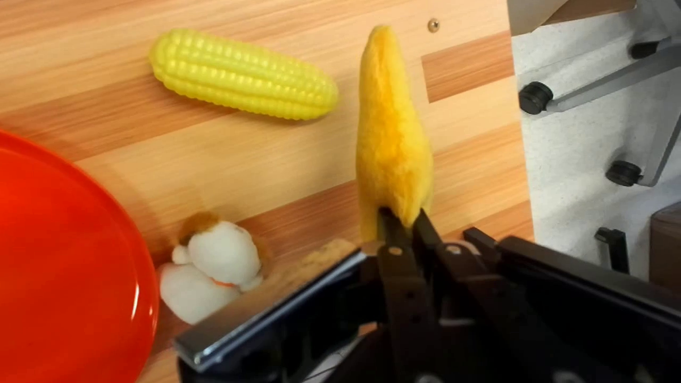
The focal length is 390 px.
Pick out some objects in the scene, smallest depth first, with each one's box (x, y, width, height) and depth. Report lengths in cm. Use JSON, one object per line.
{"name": "yellow corn cob", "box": [150, 29, 188, 91], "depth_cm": 17.5}
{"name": "white stuffed dog", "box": [158, 212, 107, 112], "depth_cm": 19.4}
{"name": "red plate", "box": [0, 132, 159, 251], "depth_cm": 20.9}
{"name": "gray chair base", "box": [519, 0, 162, 187], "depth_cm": 83.8}

